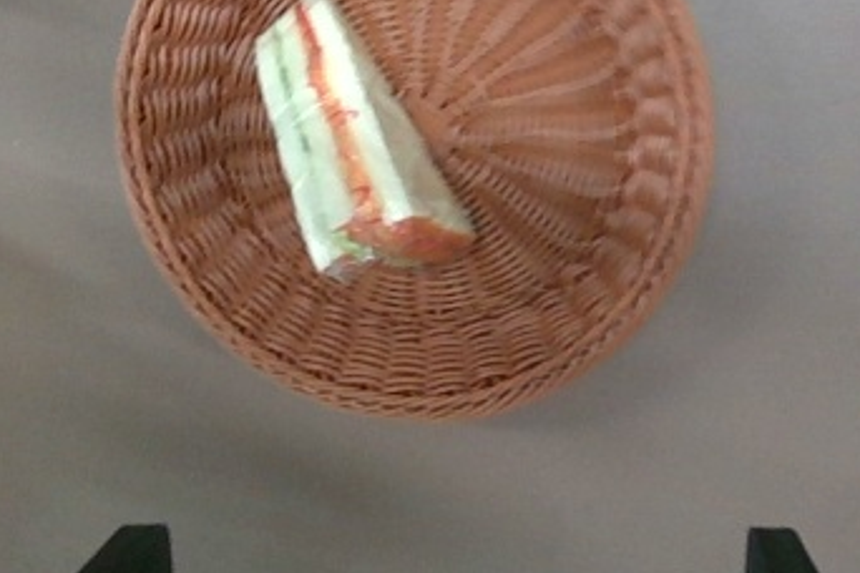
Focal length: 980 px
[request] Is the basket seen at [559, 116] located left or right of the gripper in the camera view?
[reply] Right.
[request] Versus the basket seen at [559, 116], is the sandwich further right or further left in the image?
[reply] Left.
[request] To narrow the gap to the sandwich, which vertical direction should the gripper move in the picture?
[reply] Up.
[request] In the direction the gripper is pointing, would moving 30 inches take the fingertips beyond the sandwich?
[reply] Yes.
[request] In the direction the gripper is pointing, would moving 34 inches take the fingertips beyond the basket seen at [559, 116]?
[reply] Yes.
